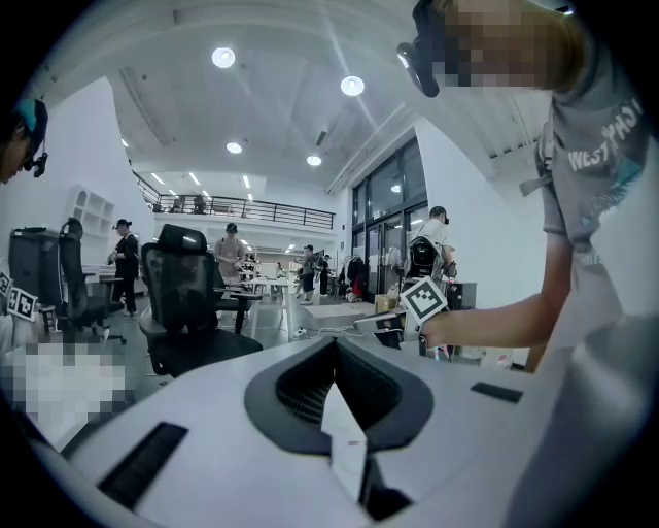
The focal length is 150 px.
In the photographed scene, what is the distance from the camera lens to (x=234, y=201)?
18.050 feet

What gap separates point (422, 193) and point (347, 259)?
3022 mm

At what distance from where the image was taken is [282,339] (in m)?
1.888

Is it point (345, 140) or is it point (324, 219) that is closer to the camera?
point (345, 140)

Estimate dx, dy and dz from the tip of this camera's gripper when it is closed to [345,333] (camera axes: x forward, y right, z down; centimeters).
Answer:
(220.5, 20.5, 105.8)

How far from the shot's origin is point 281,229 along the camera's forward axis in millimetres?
5722

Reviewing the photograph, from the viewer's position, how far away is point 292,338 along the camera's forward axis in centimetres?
191.0

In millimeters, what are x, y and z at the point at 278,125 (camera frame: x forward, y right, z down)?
(3752, -1664, -4302)

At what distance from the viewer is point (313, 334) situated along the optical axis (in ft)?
7.113

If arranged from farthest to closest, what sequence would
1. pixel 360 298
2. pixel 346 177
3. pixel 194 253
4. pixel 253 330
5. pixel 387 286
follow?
pixel 346 177
pixel 360 298
pixel 387 286
pixel 253 330
pixel 194 253

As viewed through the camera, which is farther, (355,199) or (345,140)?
(355,199)

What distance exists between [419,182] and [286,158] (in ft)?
15.538

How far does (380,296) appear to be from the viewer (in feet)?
10.228

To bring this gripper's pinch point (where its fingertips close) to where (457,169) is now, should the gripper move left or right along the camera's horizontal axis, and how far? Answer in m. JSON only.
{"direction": "right", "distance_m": 2.168}

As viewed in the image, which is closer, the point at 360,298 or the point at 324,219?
the point at 360,298

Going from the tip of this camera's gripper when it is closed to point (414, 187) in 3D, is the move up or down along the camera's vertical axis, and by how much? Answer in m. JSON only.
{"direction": "up", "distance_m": 1.935}

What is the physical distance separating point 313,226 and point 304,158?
8.747 ft

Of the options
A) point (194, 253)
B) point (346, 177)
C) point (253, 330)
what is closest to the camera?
point (194, 253)

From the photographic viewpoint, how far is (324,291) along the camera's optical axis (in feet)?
17.823

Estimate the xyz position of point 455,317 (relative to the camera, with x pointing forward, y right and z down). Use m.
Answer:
(0.249, 0.243, 0.106)

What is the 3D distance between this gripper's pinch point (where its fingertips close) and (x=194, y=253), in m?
1.220

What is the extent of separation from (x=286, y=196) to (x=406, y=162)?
15.162 ft

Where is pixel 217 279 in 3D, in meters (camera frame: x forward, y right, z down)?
(1.730, -1.469, 0.217)

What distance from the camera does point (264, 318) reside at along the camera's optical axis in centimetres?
268.3

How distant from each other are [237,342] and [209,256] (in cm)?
65.0

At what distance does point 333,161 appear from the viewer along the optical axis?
523.1 cm

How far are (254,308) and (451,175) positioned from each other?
12.319ft
